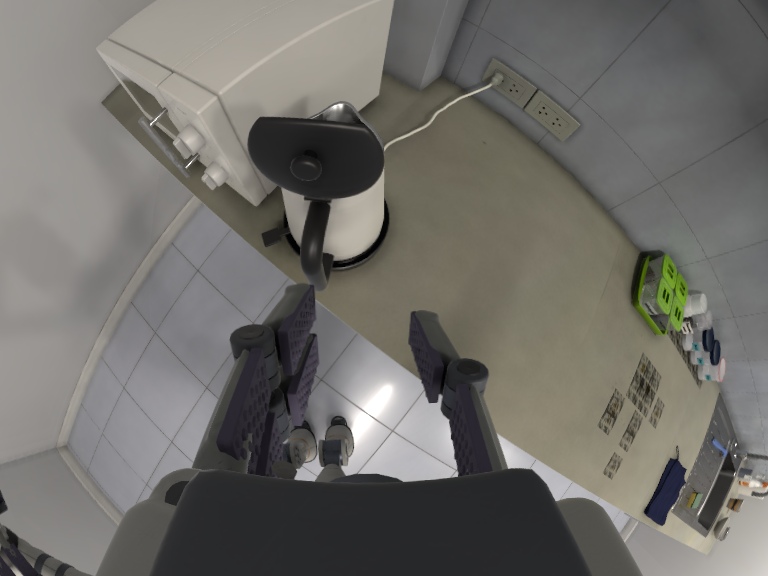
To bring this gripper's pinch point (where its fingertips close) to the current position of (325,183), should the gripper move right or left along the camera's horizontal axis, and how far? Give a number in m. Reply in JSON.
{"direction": "left", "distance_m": 0.042}

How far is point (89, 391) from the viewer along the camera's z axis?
1.066 metres

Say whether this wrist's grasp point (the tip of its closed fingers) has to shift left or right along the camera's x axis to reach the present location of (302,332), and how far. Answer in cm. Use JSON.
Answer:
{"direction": "left", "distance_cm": 2.3}

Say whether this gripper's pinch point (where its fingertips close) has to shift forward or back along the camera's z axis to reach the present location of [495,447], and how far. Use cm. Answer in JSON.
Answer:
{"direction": "back", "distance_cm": 6.5}

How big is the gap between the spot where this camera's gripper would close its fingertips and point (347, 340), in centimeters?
120.6

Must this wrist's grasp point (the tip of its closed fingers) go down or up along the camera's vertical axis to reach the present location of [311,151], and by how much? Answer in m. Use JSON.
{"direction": "up", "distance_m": 0.130}

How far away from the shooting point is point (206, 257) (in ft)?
4.231

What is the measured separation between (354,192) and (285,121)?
9.6 centimetres

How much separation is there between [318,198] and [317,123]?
10.1cm

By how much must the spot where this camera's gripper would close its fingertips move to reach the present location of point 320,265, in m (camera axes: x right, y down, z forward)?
(-0.058, -0.049, 0.179)

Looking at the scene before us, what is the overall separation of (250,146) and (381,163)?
0.110 metres

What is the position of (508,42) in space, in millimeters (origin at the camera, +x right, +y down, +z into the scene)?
(248, -488, 416)

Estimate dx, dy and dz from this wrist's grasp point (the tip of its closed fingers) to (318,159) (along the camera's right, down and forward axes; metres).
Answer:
(-0.043, -0.127, 0.088)

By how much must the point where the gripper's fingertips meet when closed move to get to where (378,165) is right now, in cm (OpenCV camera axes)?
(0.5, -12.4, 9.7)

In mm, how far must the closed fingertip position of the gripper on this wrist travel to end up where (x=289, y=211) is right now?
285

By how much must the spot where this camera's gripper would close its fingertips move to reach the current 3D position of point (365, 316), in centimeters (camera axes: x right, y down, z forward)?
(-2.1, 2.1, 35.7)

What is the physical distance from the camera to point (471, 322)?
19.92 inches

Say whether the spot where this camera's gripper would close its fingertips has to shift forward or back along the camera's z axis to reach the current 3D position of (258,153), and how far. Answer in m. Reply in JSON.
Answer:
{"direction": "forward", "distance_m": 0.085}

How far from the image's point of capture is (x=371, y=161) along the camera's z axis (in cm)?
22.1

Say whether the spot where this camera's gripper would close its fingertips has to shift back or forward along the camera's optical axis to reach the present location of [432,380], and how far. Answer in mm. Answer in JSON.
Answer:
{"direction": "back", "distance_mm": 27}
